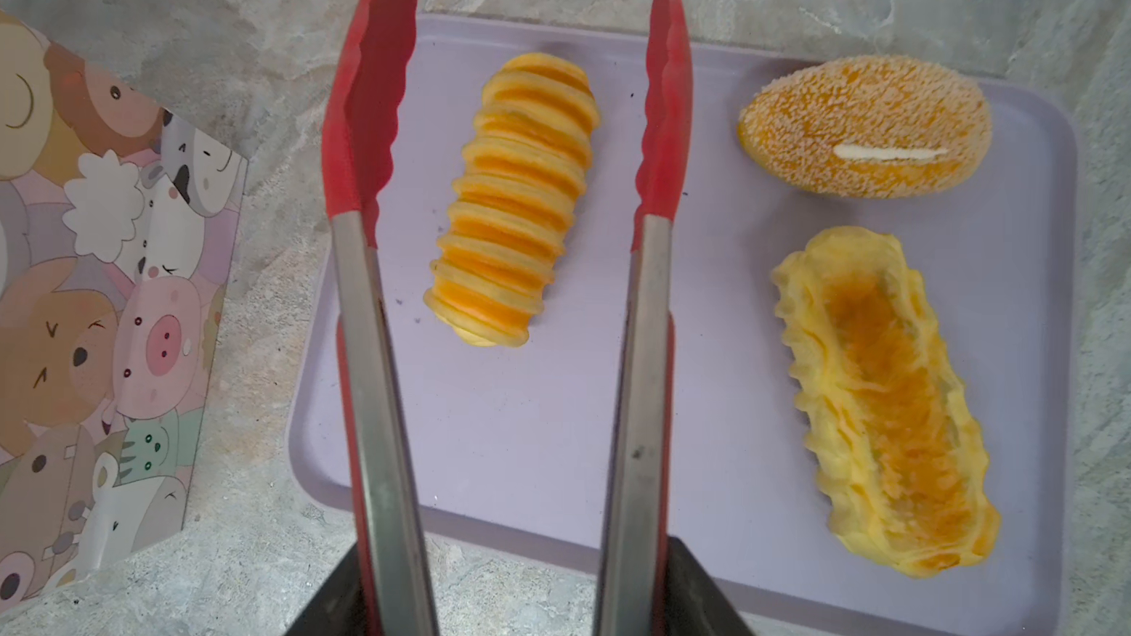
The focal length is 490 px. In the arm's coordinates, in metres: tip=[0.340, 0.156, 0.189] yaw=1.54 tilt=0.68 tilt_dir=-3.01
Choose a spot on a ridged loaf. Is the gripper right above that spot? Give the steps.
Ridged loaf: pixel (513, 201)
Spot straight below the gripper: (548, 456)
Error right in the image ≈ -0.015 m
Error up in the image ≈ 0.118 m
Image right, in the arm's axes = (cos(yaw), sin(yaw)) = (cos(1.54), sin(1.54)) = (0.031, 1.000)
Image up, in the arm's axes = (-sin(yaw), cos(yaw)) = (-1.000, 0.031)
Move = error right × image right + error up × image up = -0.015 × (0.031, 1.000) + 0.118 × (-1.000, 0.031) = (-0.118, -0.011) m
New position = tip + move = (0.340, 0.156) + (-0.118, -0.011) = (0.222, 0.145) m
Distance to move = √((-0.118)² + (-0.011)²) = 0.119 m
Lined up (within 0.02 m)? 0.119 ≥ 0.02, so no
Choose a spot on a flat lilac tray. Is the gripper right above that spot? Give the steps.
Flat lilac tray: pixel (521, 437)
Spot straight below the gripper: (548, 456)
Error right in the image ≈ -0.014 m
Error up in the image ≈ 0.010 m
Image right, in the arm's axes = (cos(yaw), sin(yaw)) = (cos(1.54), sin(1.54)) = (0.031, 1.000)
Image up, in the arm's axes = (-sin(yaw), cos(yaw)) = (-1.000, 0.031)
Move = error right × image right + error up × image up = -0.014 × (0.031, 1.000) + 0.010 × (-1.000, 0.031) = (-0.010, -0.014) m
New position = tip + move = (0.340, 0.156) + (-0.010, -0.014) = (0.330, 0.142) m
Distance to move = √((-0.010)² + (-0.014)²) = 0.017 m
Lined up (within 0.02 m)? 0.017 < 0.02, so yes
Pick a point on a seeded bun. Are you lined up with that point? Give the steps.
Seeded bun: pixel (866, 137)
Spot straight below the gripper: (548, 456)
Error right in the image ≈ 0.148 m
Error up in the image ≈ 0.137 m
Image right, in the arm's axes = (cos(yaw), sin(yaw)) = (cos(1.54), sin(1.54)) = (0.031, 1.000)
Image up, in the arm's axes = (-sin(yaw), cos(yaw)) = (-1.000, 0.031)
Move = error right × image right + error up × image up = 0.148 × (0.031, 1.000) + 0.137 × (-1.000, 0.031) = (-0.132, 0.152) m
New position = tip + move = (0.340, 0.156) + (-0.132, 0.152) = (0.208, 0.308) m
Distance to move = √((-0.132)² + 0.152²) = 0.201 m
Lined up (within 0.02 m)? 0.201 ≥ 0.02, so no
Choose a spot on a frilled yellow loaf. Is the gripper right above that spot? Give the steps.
Frilled yellow loaf: pixel (888, 412)
Spot straight below the gripper: (548, 456)
Error right in the image ≈ 0.147 m
Error up in the image ≈ 0.024 m
Image right, in the arm's axes = (cos(yaw), sin(yaw)) = (cos(1.54), sin(1.54)) = (0.031, 1.000)
Image up, in the arm's axes = (-sin(yaw), cos(yaw)) = (-1.000, 0.031)
Move = error right × image right + error up × image up = 0.147 × (0.031, 1.000) + 0.024 × (-1.000, 0.031) = (-0.019, 0.148) m
New position = tip + move = (0.340, 0.156) + (-0.019, 0.148) = (0.321, 0.304) m
Distance to move = √((-0.019)² + 0.148²) = 0.149 m
Lined up (within 0.02 m)? 0.149 ≥ 0.02, so no
